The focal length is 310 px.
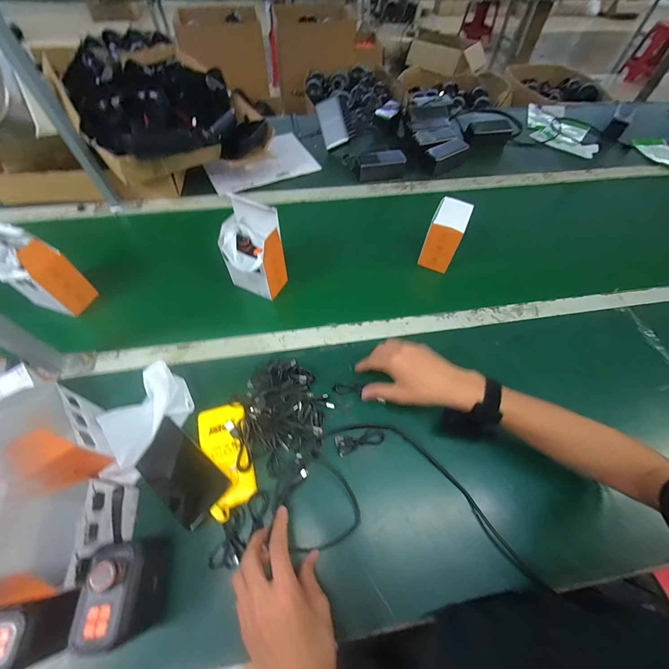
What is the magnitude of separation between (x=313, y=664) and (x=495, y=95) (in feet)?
8.700

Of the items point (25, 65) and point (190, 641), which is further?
point (25, 65)

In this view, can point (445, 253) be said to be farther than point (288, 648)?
Yes

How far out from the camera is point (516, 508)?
42.9 cm

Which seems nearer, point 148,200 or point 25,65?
point 25,65

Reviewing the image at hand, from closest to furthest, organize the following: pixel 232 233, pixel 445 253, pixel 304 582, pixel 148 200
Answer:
pixel 304 582
pixel 232 233
pixel 445 253
pixel 148 200

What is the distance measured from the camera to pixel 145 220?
81.4 centimetres

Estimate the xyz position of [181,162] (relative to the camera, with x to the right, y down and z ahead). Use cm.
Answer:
(-34.3, -38.7, 68.6)

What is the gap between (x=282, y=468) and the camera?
1.454 feet

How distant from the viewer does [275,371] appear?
49.7 centimetres

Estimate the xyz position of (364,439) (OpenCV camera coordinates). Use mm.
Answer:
(47, 164, 476)

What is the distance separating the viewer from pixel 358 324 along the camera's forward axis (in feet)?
1.933

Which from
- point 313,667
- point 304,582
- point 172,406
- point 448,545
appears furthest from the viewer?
point 172,406

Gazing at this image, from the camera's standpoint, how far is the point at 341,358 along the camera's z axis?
0.546m

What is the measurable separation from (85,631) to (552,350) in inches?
28.74

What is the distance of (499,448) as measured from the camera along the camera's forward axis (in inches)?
18.76

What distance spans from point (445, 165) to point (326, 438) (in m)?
0.774

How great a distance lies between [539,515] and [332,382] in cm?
35.1

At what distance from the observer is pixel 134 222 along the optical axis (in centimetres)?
79.9

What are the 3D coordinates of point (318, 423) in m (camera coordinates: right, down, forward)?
(-0.026, 0.139, 0.477)

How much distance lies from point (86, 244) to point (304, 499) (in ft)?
2.607

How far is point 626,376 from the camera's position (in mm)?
549

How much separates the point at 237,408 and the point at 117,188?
24.47 inches
